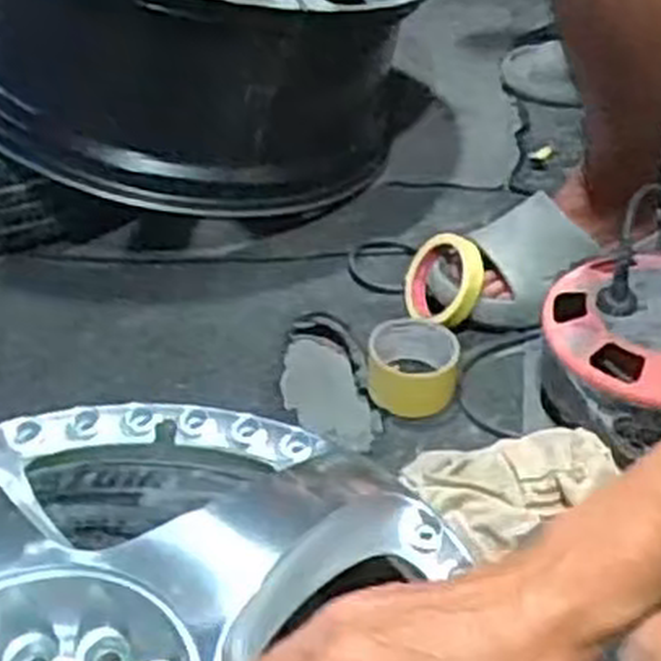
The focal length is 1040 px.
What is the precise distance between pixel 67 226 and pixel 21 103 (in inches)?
5.88

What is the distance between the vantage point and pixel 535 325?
1020 millimetres

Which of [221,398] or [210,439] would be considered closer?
[210,439]

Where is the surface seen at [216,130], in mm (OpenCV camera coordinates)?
(-124, -219, 1145)

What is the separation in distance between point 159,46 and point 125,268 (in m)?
0.27

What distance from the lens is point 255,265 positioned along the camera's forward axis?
119.2cm

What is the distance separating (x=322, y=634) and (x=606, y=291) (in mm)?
583

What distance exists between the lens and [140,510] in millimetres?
674

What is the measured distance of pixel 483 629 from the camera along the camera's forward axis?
0.37 m

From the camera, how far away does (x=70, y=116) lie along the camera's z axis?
3.697ft

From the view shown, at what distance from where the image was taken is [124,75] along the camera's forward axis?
1.09m

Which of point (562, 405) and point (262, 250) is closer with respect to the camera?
point (562, 405)

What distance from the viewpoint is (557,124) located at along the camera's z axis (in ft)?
4.70

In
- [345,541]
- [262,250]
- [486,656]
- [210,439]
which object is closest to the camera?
[486,656]

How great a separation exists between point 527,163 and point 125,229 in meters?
0.49

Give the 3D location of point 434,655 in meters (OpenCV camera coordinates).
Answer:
(0.037, 0.114, 0.365)

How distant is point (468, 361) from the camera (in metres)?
1.02

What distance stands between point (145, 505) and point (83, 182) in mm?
560

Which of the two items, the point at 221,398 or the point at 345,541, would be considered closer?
the point at 345,541

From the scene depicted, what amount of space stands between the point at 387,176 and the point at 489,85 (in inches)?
12.36

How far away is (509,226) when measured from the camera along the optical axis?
1.03 metres

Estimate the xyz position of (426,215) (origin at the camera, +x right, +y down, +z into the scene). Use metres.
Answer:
(0.118, -0.141, 1.264)

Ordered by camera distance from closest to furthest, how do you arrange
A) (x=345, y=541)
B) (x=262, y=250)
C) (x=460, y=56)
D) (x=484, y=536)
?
(x=345, y=541) < (x=484, y=536) < (x=262, y=250) < (x=460, y=56)
